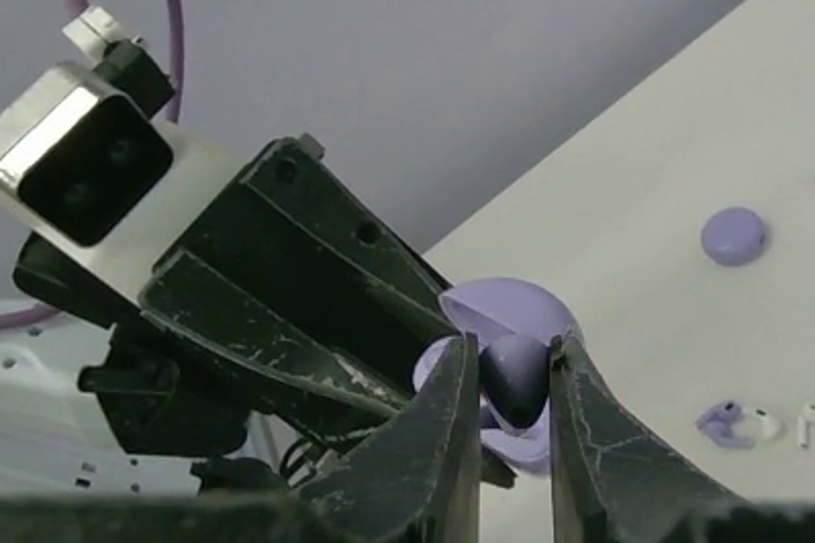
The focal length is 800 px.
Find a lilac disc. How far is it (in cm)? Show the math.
Location: (736, 229)
Opposite edges: (712, 258), (755, 215)
Apparent size = √((755 − 712)² + (258 − 215)²) = 61 px
Real size ≈ 4.8 cm
Distance = focal length × real size / apparent size = 800 × 4.8 / 61 = 63.0 cm
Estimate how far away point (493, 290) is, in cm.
20.3
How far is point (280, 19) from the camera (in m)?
0.688
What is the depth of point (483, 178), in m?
0.864
